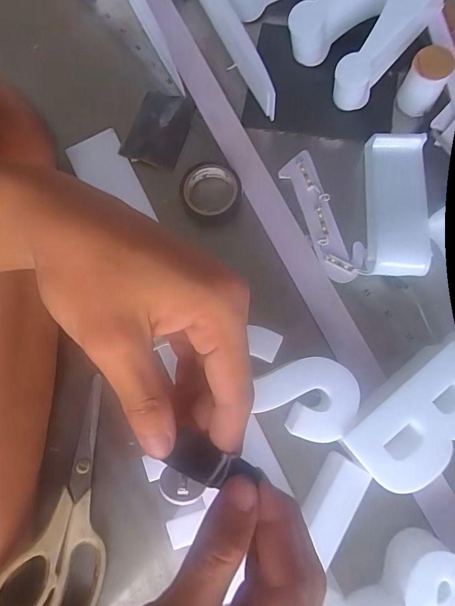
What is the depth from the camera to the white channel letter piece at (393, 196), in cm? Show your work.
Opposite edges: (396, 134), (399, 276)
True span parallel to the image plane ≈ 11.9 cm
Span in pixels = √((399 - 396)² + (276 - 134)²) = 142 px
Focal length ≈ 390 px
Distance = focal length × true span / span in pixels = 390 × 11.9 / 142 = 32.7 cm
